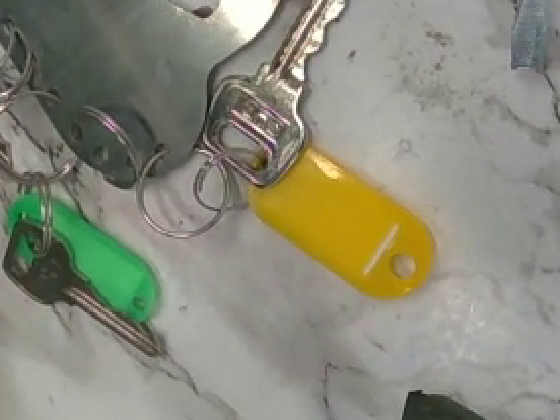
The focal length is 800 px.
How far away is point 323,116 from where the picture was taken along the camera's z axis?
188 mm

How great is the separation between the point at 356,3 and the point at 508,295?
0.074m

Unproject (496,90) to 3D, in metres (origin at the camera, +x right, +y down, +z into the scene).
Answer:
(0.045, -0.025, 0.175)

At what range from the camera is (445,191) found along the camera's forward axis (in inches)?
7.26

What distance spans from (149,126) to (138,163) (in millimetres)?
10

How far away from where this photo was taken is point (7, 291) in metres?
0.232

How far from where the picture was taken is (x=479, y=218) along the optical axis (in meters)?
0.184

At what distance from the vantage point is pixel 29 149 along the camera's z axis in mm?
215

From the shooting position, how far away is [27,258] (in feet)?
0.734

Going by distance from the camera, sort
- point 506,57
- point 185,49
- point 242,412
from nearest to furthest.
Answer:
1. point 506,57
2. point 185,49
3. point 242,412

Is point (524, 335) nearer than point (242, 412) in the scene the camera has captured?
Yes

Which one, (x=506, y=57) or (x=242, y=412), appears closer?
(x=506, y=57)

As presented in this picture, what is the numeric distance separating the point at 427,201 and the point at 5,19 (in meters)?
0.116

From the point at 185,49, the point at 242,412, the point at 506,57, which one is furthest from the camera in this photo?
the point at 242,412

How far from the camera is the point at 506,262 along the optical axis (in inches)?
7.26

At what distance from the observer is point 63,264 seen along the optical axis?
220 millimetres

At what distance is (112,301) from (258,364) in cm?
4.4

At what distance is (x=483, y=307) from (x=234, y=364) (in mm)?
68

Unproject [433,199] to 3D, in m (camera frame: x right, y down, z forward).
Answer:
(0.035, -0.002, 0.186)

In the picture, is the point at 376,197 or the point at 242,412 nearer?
the point at 376,197

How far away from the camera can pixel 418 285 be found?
0.629 feet

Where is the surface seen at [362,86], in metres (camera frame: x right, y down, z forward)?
(0.018, -0.027, 0.184)

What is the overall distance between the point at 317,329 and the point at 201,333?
1.30 inches
